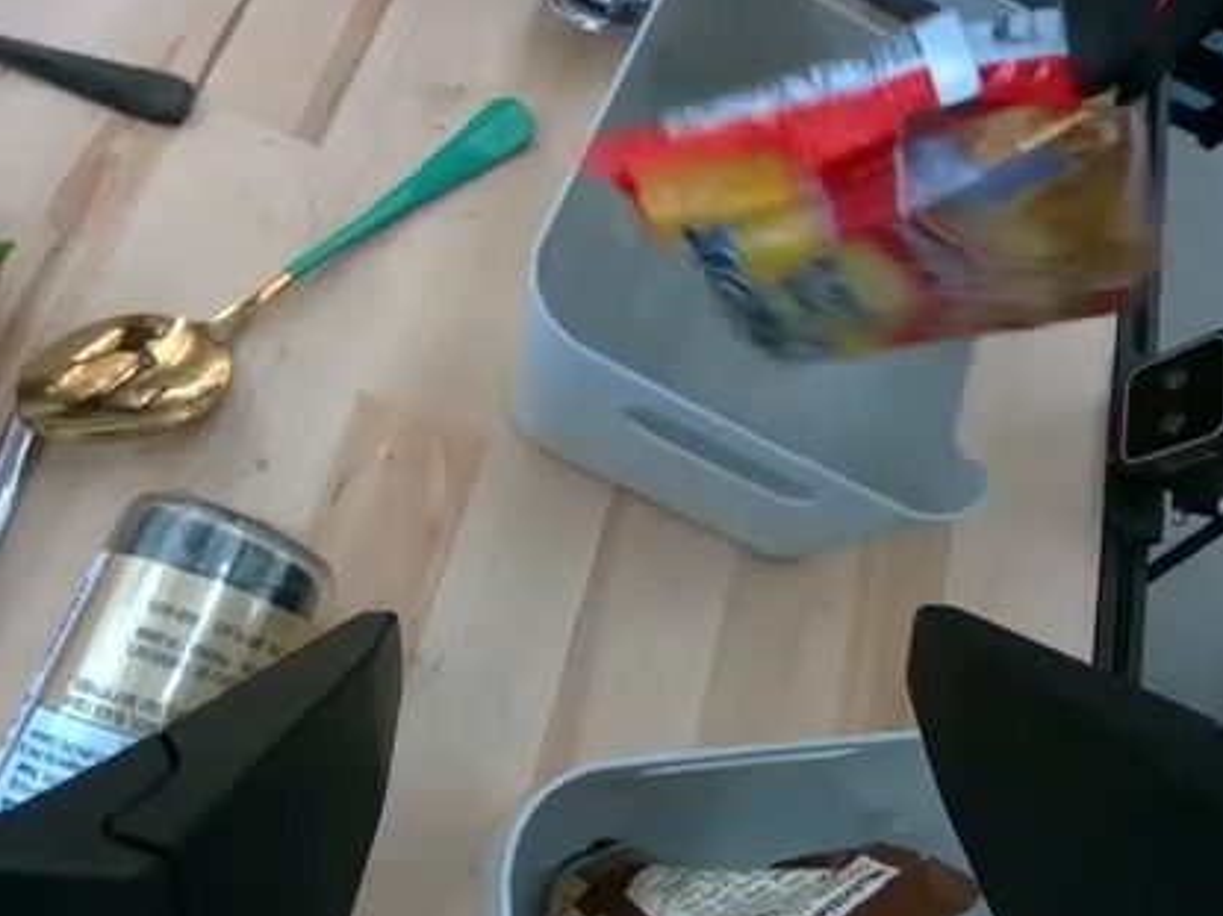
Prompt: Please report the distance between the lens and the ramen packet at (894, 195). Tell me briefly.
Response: Close to 18.1 cm.

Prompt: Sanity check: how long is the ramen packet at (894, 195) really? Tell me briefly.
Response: Around 8.9 cm, longest side.

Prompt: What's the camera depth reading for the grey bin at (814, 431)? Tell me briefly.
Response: Close to 33.8 cm.

